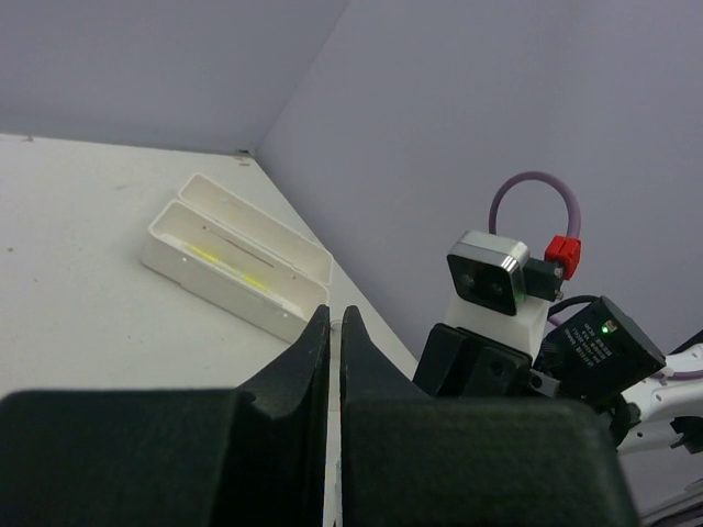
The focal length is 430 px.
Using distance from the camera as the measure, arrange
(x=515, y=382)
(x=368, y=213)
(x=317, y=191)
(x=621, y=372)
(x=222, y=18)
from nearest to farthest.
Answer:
(x=515, y=382)
(x=621, y=372)
(x=222, y=18)
(x=368, y=213)
(x=317, y=191)

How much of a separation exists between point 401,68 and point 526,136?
280 millimetres

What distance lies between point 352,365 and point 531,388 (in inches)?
6.99

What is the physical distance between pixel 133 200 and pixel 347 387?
666 millimetres

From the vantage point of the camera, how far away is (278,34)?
806 millimetres

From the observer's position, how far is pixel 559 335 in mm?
288

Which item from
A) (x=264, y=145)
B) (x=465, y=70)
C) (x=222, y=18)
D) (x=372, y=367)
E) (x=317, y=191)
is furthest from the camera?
(x=264, y=145)

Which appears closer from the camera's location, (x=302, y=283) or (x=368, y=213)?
(x=302, y=283)

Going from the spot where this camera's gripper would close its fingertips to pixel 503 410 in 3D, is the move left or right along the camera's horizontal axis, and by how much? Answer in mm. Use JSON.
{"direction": "right", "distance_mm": 19}

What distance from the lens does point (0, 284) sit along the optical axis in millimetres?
439

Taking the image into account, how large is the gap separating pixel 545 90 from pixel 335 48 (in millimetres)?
442

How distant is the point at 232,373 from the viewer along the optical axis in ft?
1.781

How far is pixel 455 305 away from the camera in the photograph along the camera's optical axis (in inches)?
10.54

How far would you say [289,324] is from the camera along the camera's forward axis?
2.023ft

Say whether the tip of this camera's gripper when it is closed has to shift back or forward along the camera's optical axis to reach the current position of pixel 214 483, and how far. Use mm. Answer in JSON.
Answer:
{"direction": "back", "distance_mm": 117}

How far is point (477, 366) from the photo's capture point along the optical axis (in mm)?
241

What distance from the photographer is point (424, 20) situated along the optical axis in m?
0.790

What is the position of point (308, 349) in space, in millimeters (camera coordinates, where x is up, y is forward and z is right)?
(-20, 104, -12)

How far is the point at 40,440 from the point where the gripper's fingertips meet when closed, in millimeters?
118

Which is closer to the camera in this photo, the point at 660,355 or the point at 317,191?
the point at 660,355

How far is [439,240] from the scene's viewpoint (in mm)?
819

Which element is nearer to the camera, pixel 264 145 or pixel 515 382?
pixel 515 382

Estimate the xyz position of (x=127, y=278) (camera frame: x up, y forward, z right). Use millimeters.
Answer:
(-15, 542, -294)

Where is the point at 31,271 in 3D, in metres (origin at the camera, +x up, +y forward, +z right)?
(-0.005, 0.469, -0.363)

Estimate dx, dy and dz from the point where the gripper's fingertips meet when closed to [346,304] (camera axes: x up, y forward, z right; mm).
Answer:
(-46, 656, -14)

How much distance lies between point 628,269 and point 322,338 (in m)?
0.698

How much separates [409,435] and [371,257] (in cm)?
86.9
